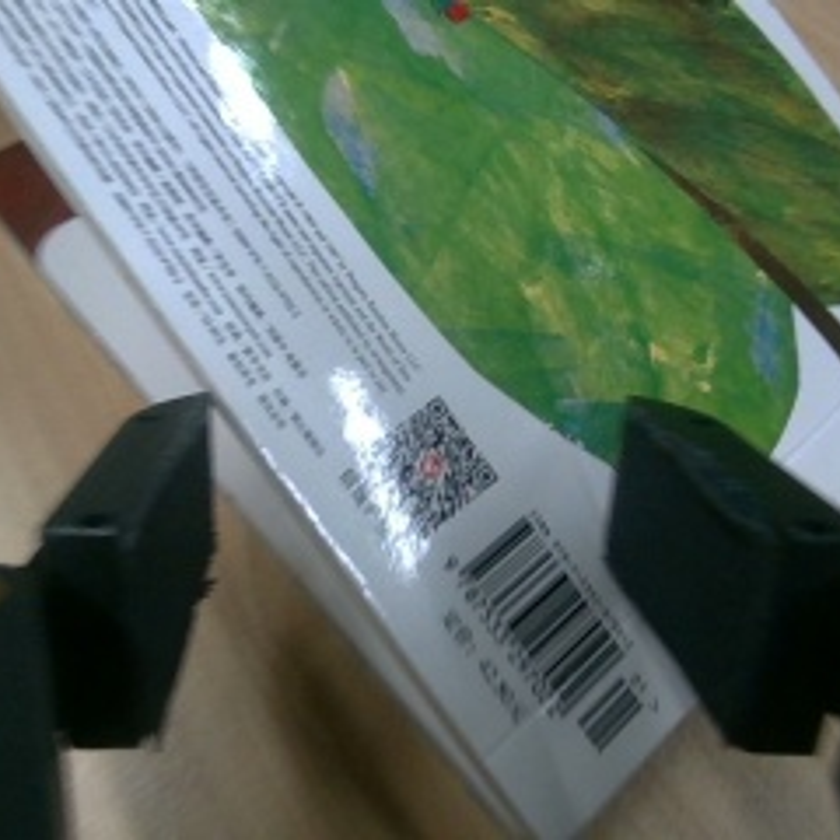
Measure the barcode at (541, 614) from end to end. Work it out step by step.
Physical size ≈ 2.4 cm
Edge pixels: (490, 545), (594, 686)
Size in pixels = sqrt((594 - 490)^2 + (686 - 545)^2) = 175 px
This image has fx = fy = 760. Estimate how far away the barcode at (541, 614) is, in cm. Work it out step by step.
Depth = focal length * physical size / size in pixels = 760 * 2.4 / 175 = 10.4 cm
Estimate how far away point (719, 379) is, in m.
0.13
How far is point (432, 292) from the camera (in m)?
0.12
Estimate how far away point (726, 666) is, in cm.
7.3
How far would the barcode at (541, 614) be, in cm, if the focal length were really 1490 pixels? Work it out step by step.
Depth = focal length * physical size / size in pixels = 1490 * 2.4 / 175 = 20.4 cm
